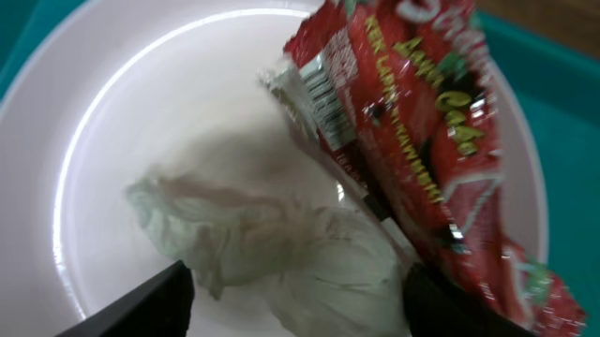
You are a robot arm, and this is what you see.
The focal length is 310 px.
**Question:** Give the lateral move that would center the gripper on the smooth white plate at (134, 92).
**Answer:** 0.059 m to the left

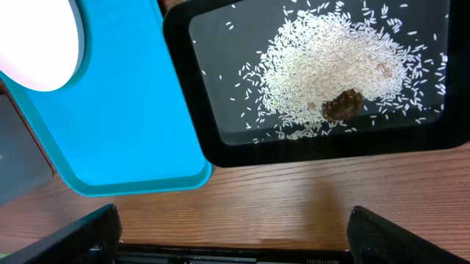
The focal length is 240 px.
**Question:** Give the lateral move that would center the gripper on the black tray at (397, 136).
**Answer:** 0.177 m to the right

